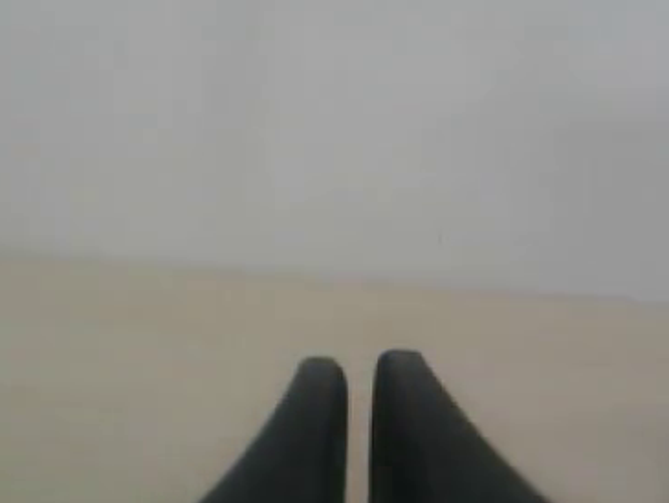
Along the camera's viewing axis, the spot at [596, 178] is 65 centimetres out.
Of the two, the spot at [235, 52] and the spot at [52, 448], the farther is the spot at [235, 52].
Between the spot at [92, 474] and the spot at [649, 149], the one more in the foreground is the spot at [92, 474].
